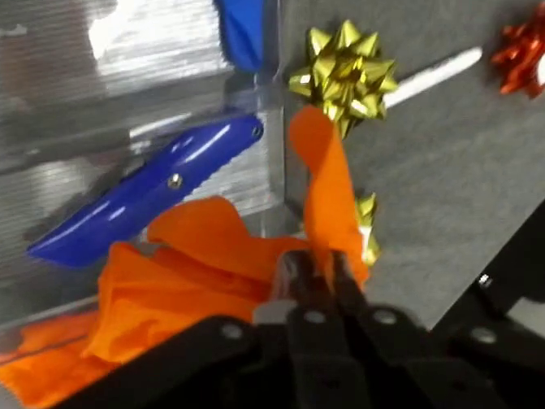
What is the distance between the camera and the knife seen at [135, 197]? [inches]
12.2 in
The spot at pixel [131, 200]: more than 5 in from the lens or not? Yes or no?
yes
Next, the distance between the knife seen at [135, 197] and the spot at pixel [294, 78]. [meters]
0.121 m
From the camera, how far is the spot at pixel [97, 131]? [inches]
12.7 in
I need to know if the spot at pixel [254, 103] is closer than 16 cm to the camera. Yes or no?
no
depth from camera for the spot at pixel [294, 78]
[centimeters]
36.0 cm
